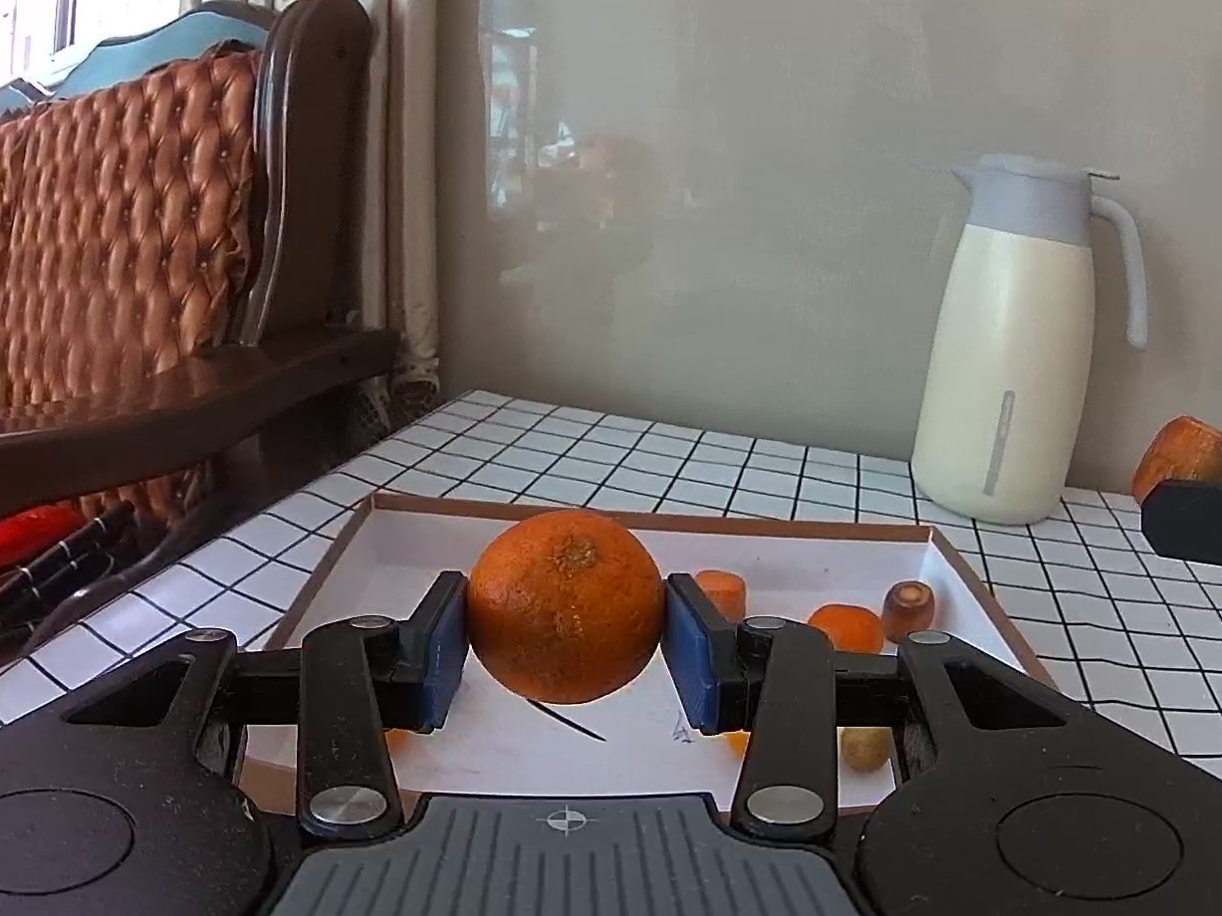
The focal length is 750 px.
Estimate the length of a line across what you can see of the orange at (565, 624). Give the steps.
True span ≈ 3.7 cm
Endpoints: (565, 510), (565, 704)
Span in pixels = 704 − 510 = 194 px
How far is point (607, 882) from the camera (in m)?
0.052
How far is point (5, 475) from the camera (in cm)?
33.0
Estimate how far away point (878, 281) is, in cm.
61.3
